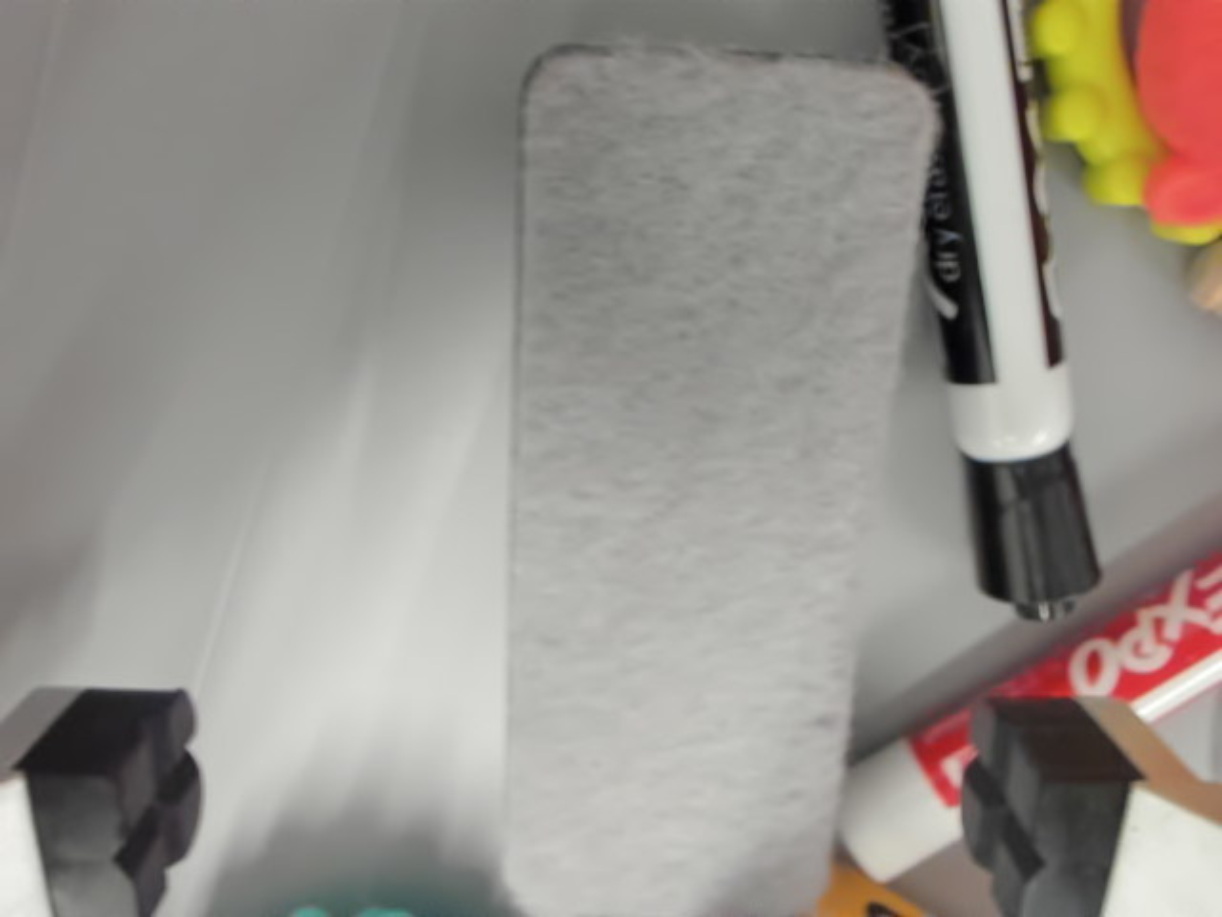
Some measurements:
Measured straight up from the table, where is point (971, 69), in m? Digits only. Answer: 0.016
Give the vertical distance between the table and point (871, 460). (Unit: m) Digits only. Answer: 0.029
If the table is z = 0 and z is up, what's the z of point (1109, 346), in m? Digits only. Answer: 0.000
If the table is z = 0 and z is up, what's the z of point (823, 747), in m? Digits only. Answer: 0.028
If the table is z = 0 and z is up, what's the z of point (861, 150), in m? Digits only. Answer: 0.030
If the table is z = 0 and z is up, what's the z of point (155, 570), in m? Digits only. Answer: 0.000
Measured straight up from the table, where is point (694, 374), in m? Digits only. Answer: 0.029
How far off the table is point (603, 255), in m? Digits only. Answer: 0.029
